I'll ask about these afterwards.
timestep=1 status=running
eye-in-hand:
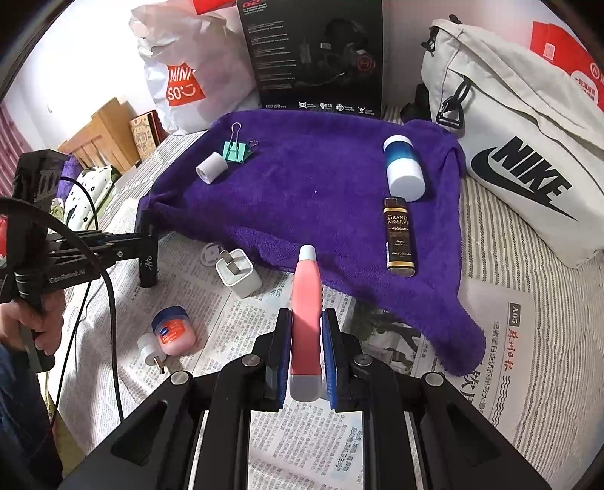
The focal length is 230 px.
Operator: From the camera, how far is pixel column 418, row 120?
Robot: ~234mm
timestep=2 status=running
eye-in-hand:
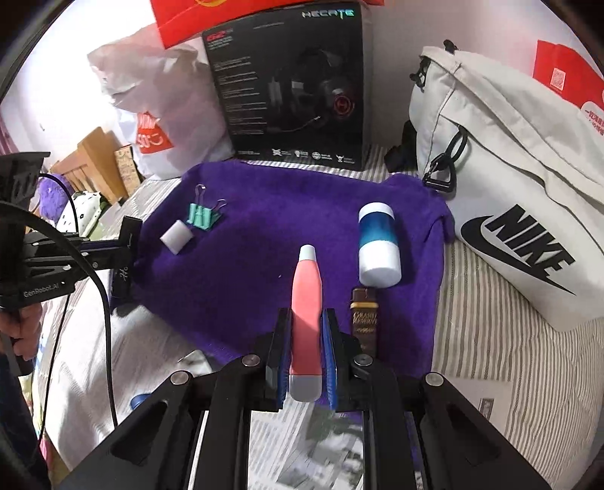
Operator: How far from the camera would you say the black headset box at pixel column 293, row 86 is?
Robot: ~228mm
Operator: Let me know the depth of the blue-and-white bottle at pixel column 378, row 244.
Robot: ~185mm
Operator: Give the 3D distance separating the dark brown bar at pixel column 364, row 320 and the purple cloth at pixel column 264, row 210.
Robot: ~172mm
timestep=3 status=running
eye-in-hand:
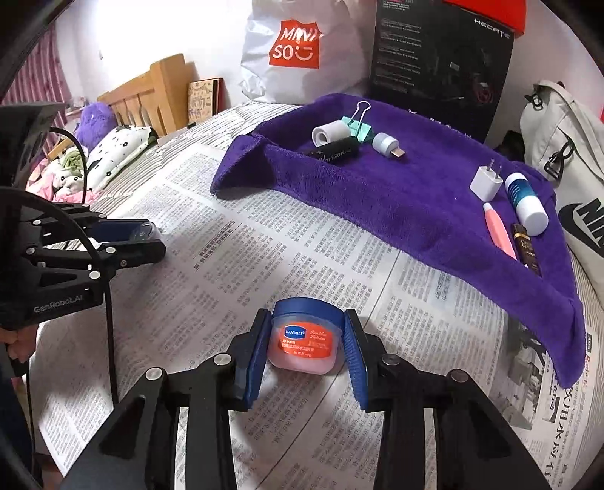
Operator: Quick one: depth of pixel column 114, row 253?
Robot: ~109mm
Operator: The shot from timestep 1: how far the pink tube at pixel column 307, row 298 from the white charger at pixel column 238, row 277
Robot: ~68mm
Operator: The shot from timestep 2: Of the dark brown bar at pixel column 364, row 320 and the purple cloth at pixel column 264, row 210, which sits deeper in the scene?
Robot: the purple cloth
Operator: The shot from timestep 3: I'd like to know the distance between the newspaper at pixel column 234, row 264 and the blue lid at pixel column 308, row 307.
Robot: ~66mm
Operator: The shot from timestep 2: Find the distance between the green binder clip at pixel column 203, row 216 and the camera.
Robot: ~261mm
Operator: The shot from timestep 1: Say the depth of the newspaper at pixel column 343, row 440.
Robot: ~120mm
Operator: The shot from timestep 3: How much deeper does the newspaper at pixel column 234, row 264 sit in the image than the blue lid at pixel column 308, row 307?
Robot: ~40mm
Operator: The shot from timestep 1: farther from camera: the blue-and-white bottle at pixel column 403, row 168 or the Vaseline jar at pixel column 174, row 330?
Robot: the blue-and-white bottle
